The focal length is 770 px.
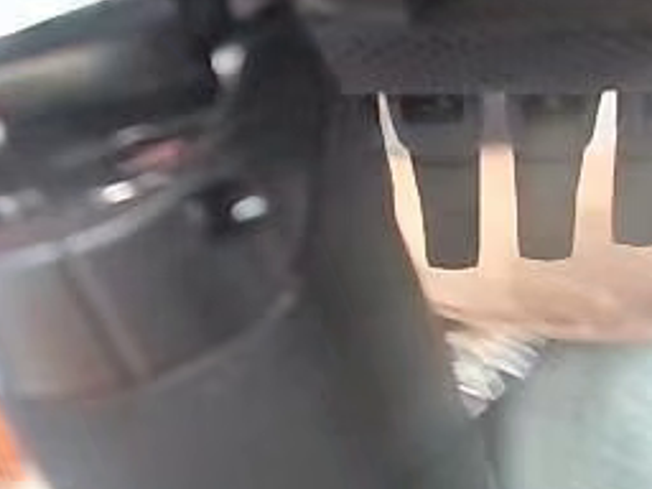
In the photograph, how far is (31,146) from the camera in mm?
59

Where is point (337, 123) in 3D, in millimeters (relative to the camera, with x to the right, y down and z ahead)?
(1, -9, 61)

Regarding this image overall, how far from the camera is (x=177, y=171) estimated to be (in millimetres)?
56

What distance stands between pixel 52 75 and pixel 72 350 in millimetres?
19

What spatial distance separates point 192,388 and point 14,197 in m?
0.02

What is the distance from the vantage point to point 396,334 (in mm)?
66

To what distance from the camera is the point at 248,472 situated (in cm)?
6.2

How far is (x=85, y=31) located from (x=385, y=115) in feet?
0.14

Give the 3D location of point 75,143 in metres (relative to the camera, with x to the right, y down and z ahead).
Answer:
(-0.017, -0.007, 0.059)

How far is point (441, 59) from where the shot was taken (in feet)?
0.22

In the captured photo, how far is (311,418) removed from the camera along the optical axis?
0.205ft

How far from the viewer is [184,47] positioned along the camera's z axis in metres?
0.06

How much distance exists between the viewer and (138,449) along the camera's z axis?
0.06m

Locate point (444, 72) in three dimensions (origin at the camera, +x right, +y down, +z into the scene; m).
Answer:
(0.011, -0.015, 0.068)

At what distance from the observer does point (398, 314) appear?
0.215 feet
